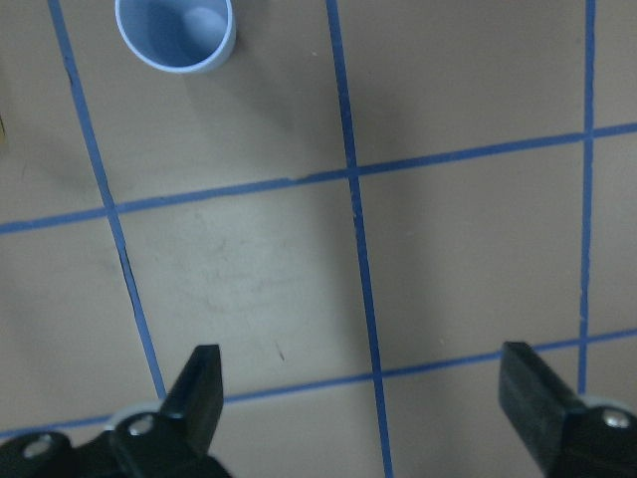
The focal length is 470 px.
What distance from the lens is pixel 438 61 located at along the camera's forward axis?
1.426 feet

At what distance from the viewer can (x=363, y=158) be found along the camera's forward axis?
17.90 inches

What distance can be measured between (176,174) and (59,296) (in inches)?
6.96

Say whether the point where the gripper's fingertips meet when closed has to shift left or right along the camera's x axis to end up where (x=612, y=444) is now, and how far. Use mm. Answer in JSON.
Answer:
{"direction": "right", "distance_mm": 44}

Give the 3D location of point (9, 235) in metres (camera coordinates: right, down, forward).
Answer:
(-0.308, -0.002, 0.451)

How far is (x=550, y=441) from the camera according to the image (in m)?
0.109

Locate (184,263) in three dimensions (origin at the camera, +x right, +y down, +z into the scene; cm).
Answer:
(-14.4, 2.6, 47.2)

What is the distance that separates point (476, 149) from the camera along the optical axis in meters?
0.461

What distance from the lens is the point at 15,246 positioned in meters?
0.454

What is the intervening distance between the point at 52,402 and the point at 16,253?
0.172 metres

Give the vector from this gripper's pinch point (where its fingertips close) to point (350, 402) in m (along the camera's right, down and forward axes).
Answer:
(0.016, 0.150, 0.372)

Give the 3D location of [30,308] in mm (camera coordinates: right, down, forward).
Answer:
(-302, 72, 473)

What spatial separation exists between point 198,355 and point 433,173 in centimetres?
37.3

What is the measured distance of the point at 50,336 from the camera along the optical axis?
1.584 ft

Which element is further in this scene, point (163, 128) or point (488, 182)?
point (488, 182)

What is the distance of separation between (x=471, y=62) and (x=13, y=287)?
0.499 m

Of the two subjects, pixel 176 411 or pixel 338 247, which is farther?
pixel 338 247

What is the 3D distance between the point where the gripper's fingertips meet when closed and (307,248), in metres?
0.320

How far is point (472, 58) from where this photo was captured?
43.6 cm

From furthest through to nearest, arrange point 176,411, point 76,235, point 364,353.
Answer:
point 364,353, point 76,235, point 176,411

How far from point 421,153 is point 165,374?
0.357 metres

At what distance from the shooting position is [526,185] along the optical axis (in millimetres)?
474

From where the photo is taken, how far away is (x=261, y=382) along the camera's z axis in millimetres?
516

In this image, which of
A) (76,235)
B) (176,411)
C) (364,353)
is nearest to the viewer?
(176,411)

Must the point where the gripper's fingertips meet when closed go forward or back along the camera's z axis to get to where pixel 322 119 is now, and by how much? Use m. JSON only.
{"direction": "forward", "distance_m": 0.282}

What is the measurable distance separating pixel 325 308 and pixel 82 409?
29.1cm
